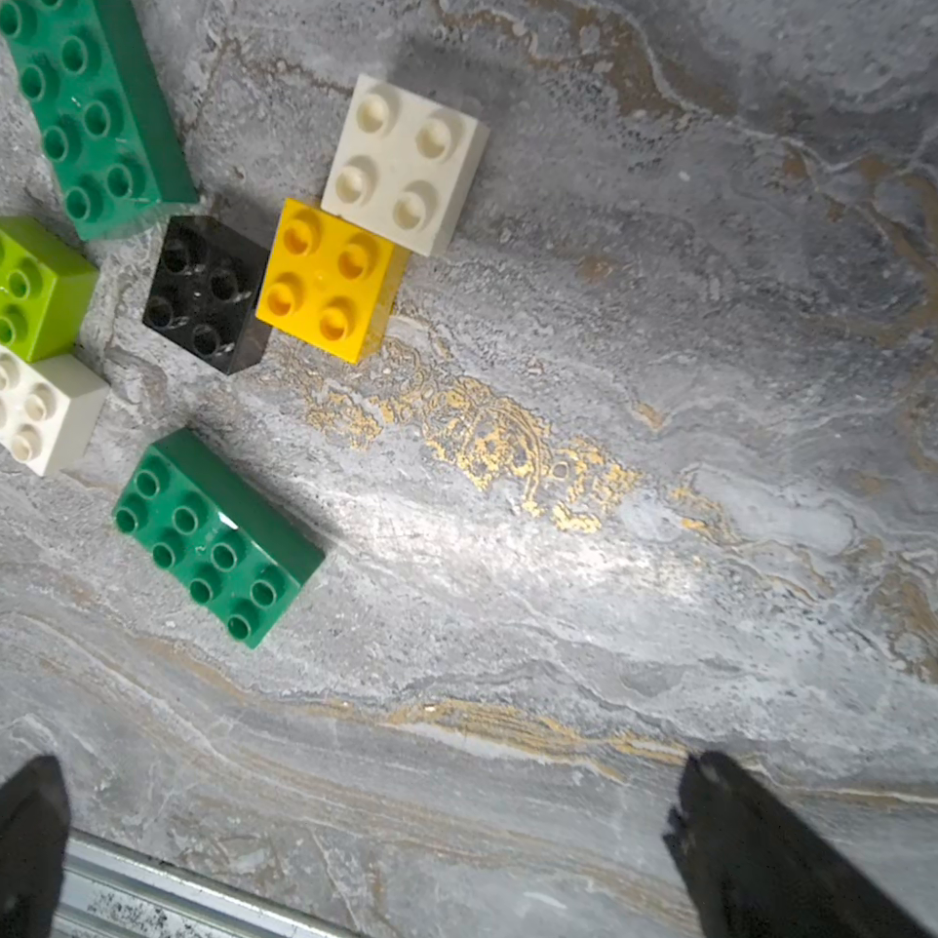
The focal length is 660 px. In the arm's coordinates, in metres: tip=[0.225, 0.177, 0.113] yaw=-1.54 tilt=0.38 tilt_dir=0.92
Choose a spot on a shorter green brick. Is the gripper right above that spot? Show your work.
Shorter green brick: at (240, 558)
Going straight down, the gripper lands at: (495, 520)
Offset right in the picture ≈ -0.074 m
Offset up in the picture ≈ -0.013 m
Picture right, in the arm's axes = (cos(yaw), sin(yaw)) = (cos(-1.54), sin(-1.54)) = (0.031, -1.000)
Picture up, in the arm's axes = (-sin(yaw), cos(yaw)) = (1.000, 0.031)
Move = offset right · picture right + offset up · picture up = -0.074 · (0.031, -1.000) + (-0.013) · (1.000, 0.031) = (-0.015, 0.074) m
Target = tip + move = (0.225, 0.177) + (-0.015, 0.074) = (0.210, 0.251) m
Distance to move = √((-0.015)² + 0.074²) = 0.076 m
Lined up (within 0.02 m)? 0.076 ≥ 0.02, so no
